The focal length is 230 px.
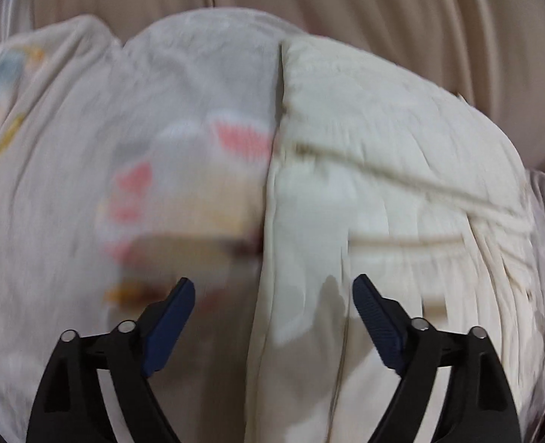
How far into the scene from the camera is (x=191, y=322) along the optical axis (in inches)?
4.88

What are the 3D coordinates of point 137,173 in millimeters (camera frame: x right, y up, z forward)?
(-107, 38, 160)

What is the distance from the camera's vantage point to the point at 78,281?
0.113m

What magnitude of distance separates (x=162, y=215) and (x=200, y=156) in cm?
5.7

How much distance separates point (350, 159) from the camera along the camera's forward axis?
200 millimetres

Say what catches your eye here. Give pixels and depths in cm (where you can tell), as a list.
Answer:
- cream garment [386, 165]
- pale printed blanket [77, 165]: 14.9 cm

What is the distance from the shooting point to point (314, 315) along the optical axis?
0.134 meters

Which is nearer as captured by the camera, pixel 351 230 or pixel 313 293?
pixel 313 293

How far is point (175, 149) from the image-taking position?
0.174 metres

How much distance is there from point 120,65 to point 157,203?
217mm

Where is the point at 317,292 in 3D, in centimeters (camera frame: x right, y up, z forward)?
(2.9, -4.5, 14.2)

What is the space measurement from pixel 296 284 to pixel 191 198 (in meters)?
0.094

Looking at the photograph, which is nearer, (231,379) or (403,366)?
(403,366)

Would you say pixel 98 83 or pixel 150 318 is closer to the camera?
pixel 150 318

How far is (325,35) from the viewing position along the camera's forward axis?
0.919 ft

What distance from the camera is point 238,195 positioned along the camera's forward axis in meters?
0.169

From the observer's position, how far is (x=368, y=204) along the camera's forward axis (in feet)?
0.632

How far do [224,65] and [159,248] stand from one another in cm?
21.2
